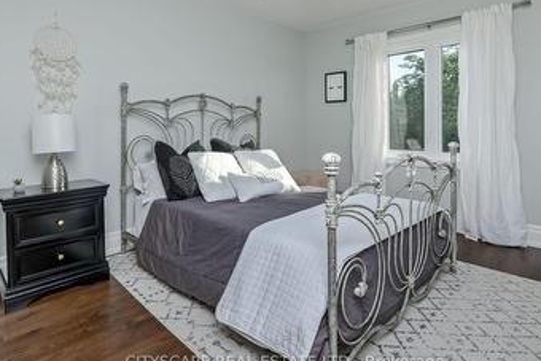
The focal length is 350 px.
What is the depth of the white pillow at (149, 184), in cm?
296.3
